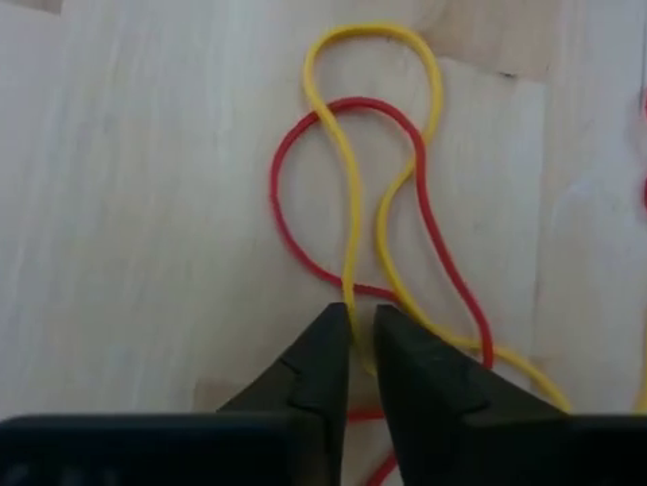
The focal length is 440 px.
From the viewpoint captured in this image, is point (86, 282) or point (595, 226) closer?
point (86, 282)

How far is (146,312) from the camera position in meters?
0.088

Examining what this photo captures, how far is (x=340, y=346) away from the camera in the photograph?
8.2 centimetres

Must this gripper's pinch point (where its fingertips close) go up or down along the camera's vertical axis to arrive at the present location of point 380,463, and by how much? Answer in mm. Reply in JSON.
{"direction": "down", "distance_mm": 29}

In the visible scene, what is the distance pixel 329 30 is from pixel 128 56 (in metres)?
0.045

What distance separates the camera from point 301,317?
0.094 meters

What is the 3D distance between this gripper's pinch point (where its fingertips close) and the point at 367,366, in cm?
1.4

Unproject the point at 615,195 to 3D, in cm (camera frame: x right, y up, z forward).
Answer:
(7.5, 1.2, 11.2)

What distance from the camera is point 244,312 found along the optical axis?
9.2 centimetres

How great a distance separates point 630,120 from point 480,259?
0.059 m

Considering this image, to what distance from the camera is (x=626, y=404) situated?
105 millimetres

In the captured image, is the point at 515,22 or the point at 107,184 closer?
the point at 107,184

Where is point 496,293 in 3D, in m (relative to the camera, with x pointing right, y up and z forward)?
(0.041, -0.012, 0.102)

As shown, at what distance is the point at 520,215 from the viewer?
0.344 ft

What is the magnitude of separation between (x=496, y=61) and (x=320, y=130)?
51 mm

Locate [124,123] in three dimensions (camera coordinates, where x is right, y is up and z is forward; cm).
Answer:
(-4.2, 2.5, 9.2)

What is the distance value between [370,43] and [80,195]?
0.073m

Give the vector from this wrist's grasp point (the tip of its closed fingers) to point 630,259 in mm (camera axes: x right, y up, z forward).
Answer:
(69, 16, 2)

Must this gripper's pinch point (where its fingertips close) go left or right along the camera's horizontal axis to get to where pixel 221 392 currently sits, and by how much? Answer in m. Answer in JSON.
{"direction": "left", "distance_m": 0.031}

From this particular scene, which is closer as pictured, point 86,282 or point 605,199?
point 86,282

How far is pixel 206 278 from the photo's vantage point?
91 mm

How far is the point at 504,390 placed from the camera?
6.4 centimetres

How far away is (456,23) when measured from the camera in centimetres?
11.0

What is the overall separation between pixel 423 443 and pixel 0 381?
0.080 metres

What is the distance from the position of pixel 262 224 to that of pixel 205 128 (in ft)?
0.080
